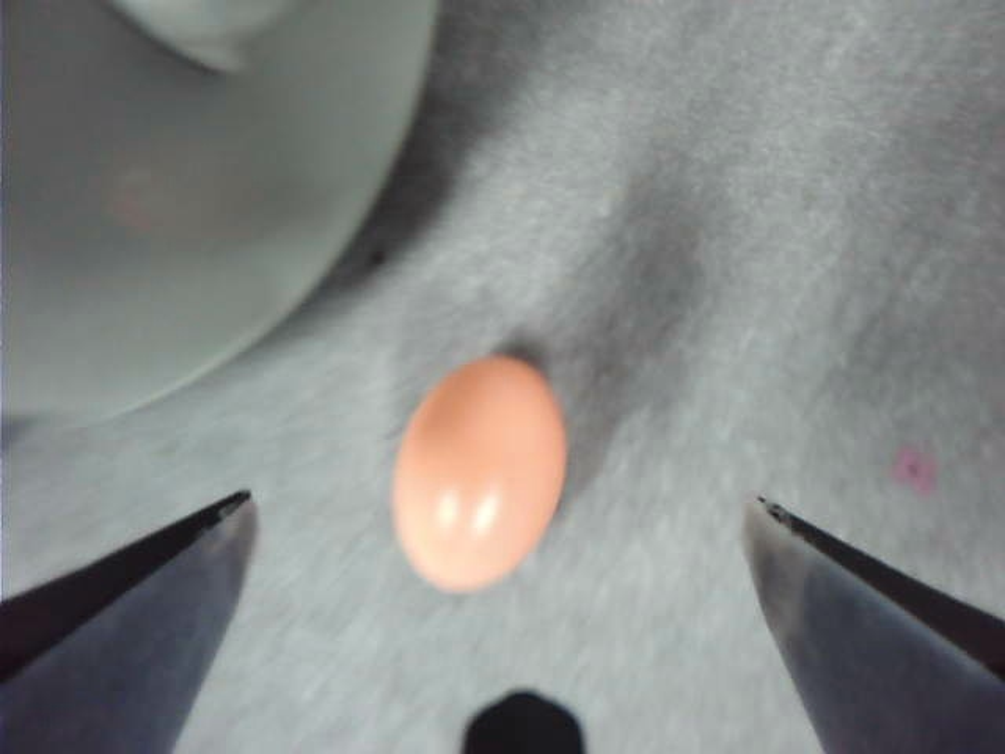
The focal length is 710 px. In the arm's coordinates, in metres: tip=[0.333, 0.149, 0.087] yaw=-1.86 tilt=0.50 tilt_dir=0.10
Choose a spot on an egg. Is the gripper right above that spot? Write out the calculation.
Egg: at (479, 470)
Spot straight below the gripper: (545, 494)
Offset right in the image ≈ -0.015 m
Offset up in the image ≈ 0.006 m
Image right, in the arm's axes = (cos(yaw), sin(yaw)) = (cos(-1.86), sin(-1.86)) = (-0.285, -0.958)
Image up, in the arm's axes = (-sin(yaw), cos(yaw)) = (0.958, -0.285)
Move = offset right × image right + offset up × image up = -0.015 × (-0.285, -0.958) + 0.006 × (0.958, -0.285) = (0.010, 0.013) m
New position = tip + move = (0.333, 0.149) + (0.010, 0.013) = (0.343, 0.162) m
Length of the move = √(0.010² + 0.013²) = 0.016 m
Lined up (within 0.02 m)? 0.016 < 0.02, so yes
